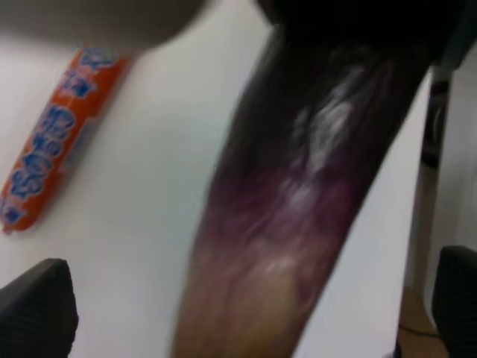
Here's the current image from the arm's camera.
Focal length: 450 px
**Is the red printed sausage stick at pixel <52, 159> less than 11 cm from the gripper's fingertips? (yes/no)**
no

